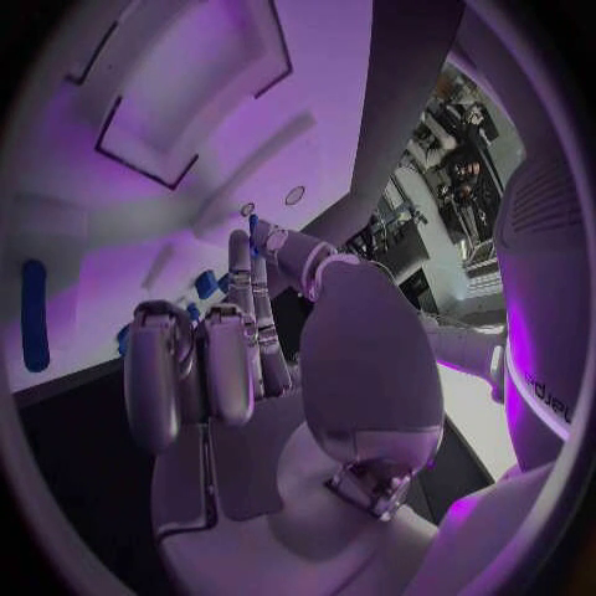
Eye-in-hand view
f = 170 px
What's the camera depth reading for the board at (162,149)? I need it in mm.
42
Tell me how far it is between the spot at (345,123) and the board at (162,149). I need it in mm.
132
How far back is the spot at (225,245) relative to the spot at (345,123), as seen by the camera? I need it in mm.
49
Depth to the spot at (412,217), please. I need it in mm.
1189
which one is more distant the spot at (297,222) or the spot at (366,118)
spot at (297,222)
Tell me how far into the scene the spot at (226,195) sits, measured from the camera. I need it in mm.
104
